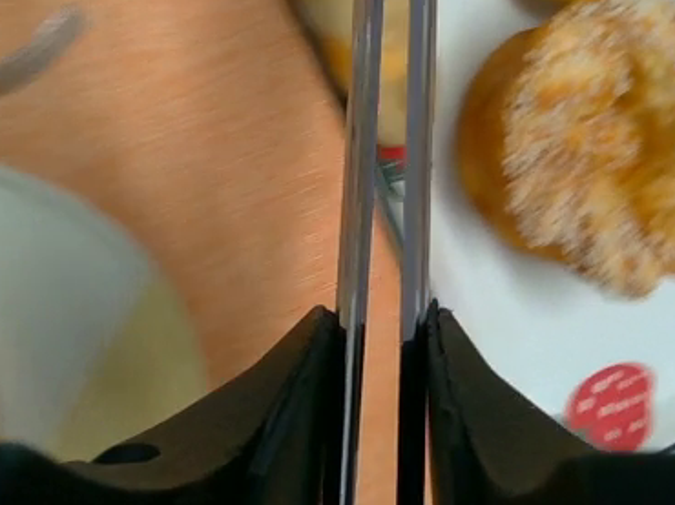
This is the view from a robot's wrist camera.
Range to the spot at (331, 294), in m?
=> approx. 0.310 m
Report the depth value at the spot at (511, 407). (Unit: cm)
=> approx. 9.1 cm
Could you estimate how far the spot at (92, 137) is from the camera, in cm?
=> approx. 29.3 cm
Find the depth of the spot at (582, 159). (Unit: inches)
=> approx. 10.2 in
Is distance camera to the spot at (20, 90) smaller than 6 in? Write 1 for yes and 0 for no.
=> 0
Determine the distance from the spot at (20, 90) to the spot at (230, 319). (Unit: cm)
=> approx. 12.1 cm
